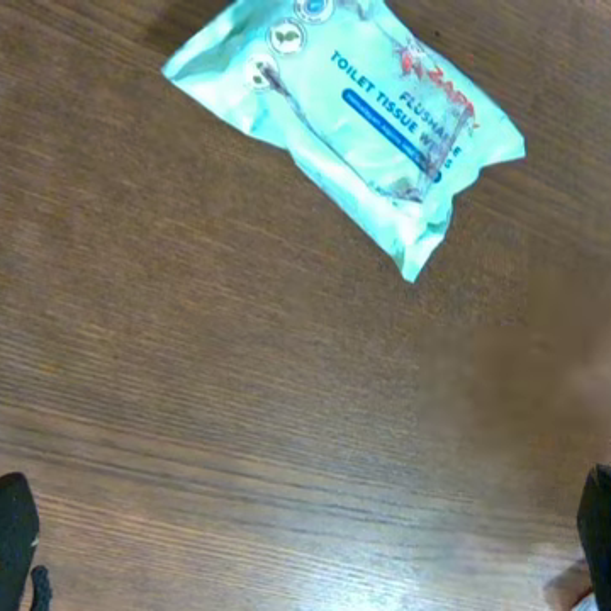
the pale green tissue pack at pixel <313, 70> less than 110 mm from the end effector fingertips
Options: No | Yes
No
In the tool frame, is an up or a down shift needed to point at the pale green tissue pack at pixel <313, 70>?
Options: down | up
up
